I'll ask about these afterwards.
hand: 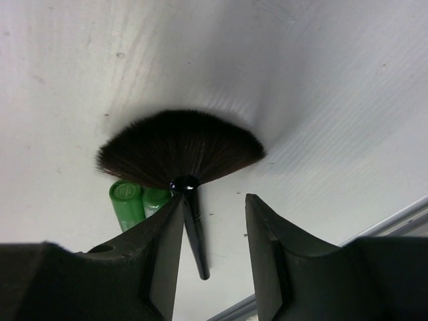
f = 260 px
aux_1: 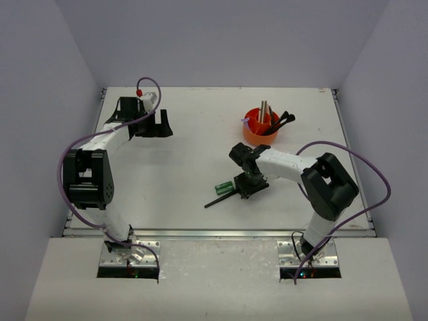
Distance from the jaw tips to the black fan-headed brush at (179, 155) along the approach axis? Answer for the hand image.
1.0 cm
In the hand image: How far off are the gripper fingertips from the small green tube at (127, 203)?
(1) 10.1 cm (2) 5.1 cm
2
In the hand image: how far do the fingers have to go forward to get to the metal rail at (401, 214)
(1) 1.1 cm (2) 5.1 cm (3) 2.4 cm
1
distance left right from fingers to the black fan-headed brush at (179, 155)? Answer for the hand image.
Left 1.7 cm
